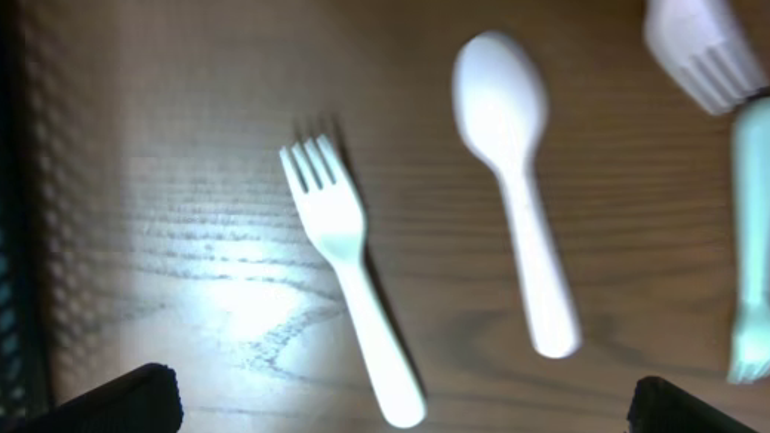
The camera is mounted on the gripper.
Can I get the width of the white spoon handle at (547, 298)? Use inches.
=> 0.8
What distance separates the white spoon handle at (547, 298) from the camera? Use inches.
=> 9.4
